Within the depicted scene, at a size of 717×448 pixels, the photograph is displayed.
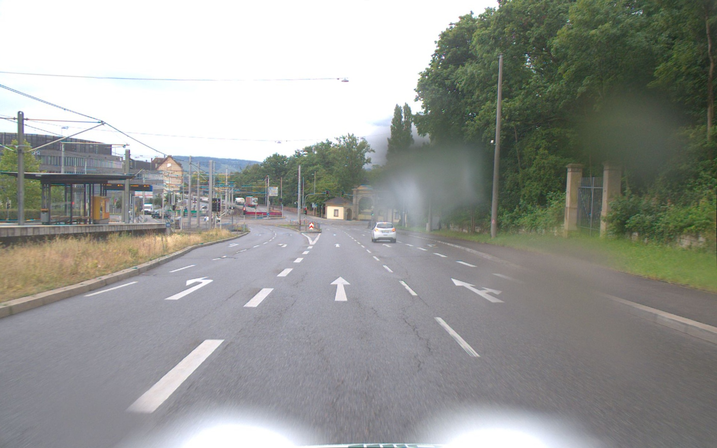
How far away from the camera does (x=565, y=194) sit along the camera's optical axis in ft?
120

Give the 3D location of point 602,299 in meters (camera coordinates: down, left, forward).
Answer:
(1.53, -4.82, 12.19)

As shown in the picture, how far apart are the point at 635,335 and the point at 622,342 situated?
0.88m

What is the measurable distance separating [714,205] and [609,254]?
12.1 ft

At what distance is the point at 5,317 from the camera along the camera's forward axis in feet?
30.6

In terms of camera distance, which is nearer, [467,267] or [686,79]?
[467,267]

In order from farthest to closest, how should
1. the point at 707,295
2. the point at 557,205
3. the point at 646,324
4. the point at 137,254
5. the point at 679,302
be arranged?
the point at 557,205
the point at 137,254
the point at 707,295
the point at 679,302
the point at 646,324

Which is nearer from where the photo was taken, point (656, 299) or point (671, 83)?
point (656, 299)

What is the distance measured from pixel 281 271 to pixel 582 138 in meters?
31.4

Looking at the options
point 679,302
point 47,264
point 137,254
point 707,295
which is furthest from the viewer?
point 137,254

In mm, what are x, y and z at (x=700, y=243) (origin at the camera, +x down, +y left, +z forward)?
(734, -11269, 20242)

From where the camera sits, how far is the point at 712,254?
19.1 meters

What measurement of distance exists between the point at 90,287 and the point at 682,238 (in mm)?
19352

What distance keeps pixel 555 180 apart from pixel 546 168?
1165mm

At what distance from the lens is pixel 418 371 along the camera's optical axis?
641 cm

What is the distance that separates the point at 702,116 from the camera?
28125 mm

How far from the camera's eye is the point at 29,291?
11.8 metres

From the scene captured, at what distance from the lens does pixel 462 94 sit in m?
57.0

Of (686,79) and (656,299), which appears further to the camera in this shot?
(686,79)

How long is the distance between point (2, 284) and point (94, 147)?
22.9 m

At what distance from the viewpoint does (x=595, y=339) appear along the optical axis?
8292 mm

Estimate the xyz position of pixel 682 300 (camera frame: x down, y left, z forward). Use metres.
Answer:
(1.46, -6.06, 11.50)

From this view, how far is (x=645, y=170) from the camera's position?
40.7 meters
